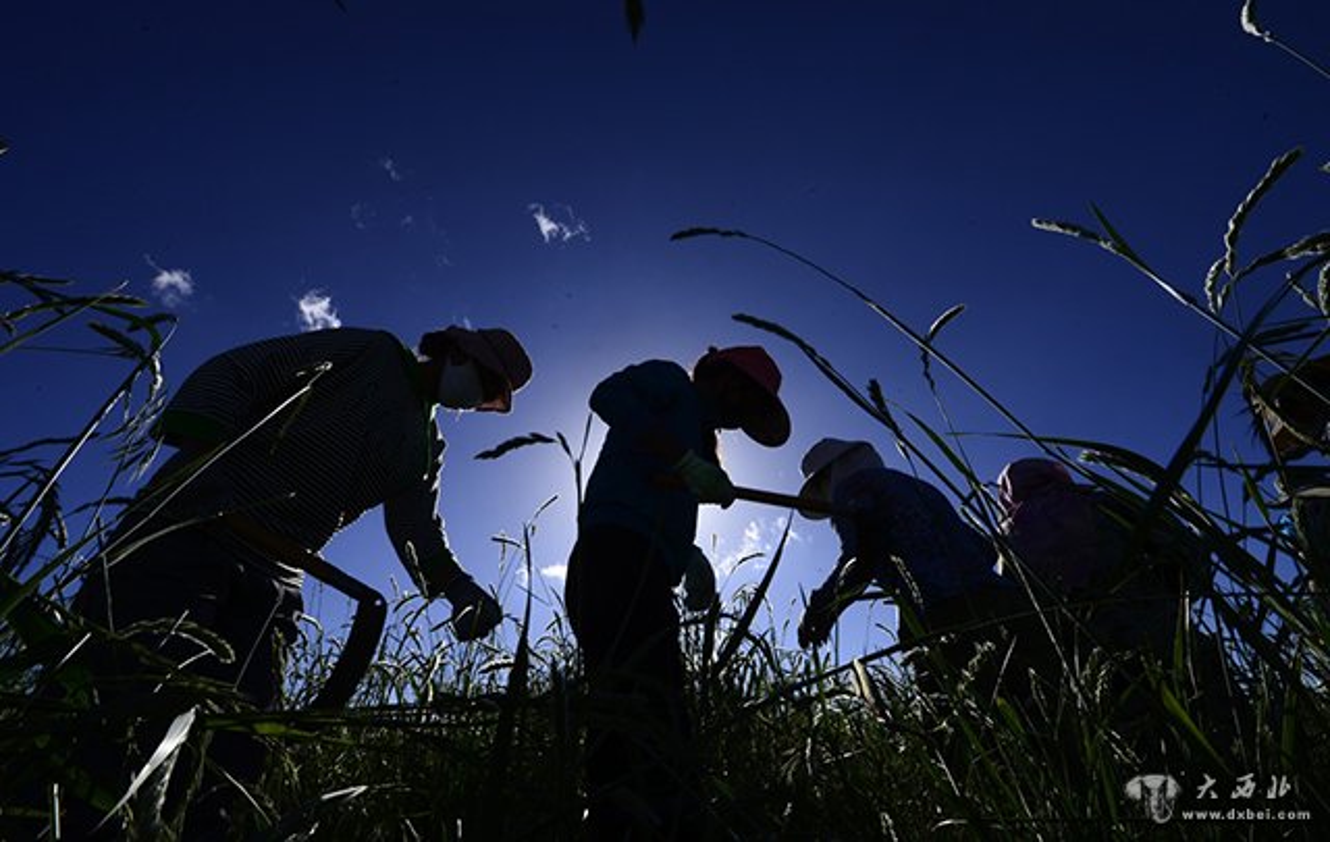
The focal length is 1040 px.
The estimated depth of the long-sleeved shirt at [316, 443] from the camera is 2.43 m.
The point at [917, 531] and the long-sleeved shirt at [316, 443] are 1.68 m apart.
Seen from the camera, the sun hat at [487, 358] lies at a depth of 3.04 m.
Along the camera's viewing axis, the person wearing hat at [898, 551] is 3.01 m out.
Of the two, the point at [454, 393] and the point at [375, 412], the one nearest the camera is the point at [375, 412].
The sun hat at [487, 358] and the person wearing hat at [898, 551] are 1.33 m apart.
